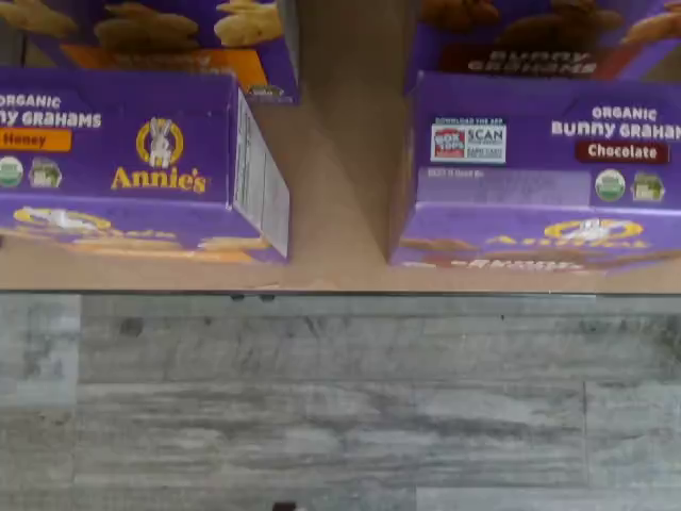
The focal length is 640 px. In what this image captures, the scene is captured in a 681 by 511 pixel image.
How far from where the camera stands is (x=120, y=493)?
467 mm

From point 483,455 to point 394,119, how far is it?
24.7cm

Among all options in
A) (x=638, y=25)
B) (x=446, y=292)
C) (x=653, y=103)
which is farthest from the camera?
(x=446, y=292)

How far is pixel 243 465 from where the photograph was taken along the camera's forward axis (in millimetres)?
468

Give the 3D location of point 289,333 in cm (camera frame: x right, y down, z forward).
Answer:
(-4.5, 5.0, 47.8)

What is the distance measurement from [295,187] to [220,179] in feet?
0.668

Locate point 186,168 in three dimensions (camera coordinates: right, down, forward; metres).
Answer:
(-0.054, -0.033, 0.215)

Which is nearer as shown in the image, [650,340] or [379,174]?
[379,174]

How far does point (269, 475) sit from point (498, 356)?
0.618 feet

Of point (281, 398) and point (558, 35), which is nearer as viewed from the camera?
point (558, 35)

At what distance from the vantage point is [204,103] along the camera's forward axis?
0.217m

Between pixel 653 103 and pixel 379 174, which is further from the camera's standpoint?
pixel 379 174

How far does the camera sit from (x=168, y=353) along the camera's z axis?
47.7 centimetres

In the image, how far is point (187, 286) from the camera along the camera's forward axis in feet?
1.358

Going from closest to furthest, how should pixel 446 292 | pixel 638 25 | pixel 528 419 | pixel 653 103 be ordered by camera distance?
pixel 653 103, pixel 638 25, pixel 446 292, pixel 528 419

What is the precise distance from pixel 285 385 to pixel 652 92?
0.332m

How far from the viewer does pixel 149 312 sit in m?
0.480

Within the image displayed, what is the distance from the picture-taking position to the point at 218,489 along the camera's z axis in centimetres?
46.6

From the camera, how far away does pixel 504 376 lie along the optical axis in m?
0.473

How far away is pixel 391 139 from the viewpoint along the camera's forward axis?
1.376ft

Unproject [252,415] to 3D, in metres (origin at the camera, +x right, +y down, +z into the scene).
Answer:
(-0.071, 0.109, 0.472)

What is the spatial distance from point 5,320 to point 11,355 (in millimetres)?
26

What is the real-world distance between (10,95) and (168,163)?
5.9 cm
